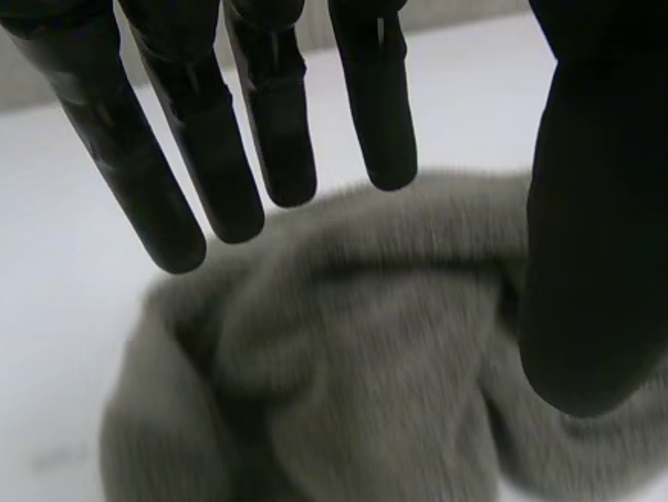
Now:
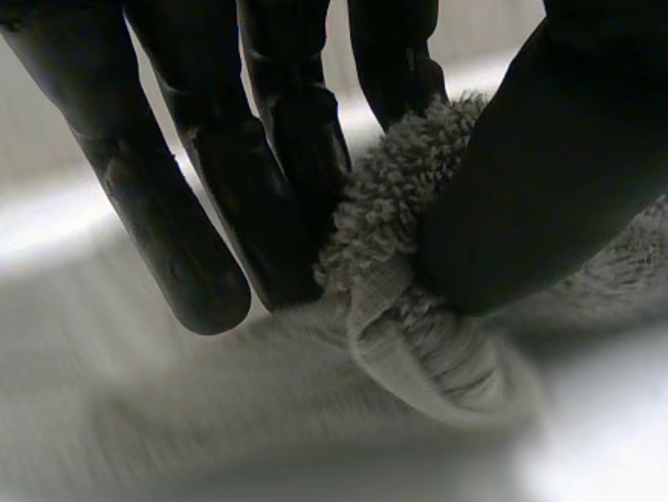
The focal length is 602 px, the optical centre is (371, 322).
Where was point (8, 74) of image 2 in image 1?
[8, 38]
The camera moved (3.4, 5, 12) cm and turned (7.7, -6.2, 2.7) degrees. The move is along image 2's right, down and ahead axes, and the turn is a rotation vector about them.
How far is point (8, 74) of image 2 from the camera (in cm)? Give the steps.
Match in image 1: (8, 38)
Lens distortion: small
Corrected for the turn = (8, 38) rotated by (-7.7, 6.2, -2.7) degrees = (97, 158)
Parallax in x = 97 - 8 = 89 px
Pixels from centre = 97 - 371 = -274 px
Depth = (focal length * move right - pixels from centre * move ahead) / parallax = (602 * 3.4 - (-274) * 12) / 89 = (2046.8 - (-3288)) / 89 = 5334.8 / 89 = 59.9 cm
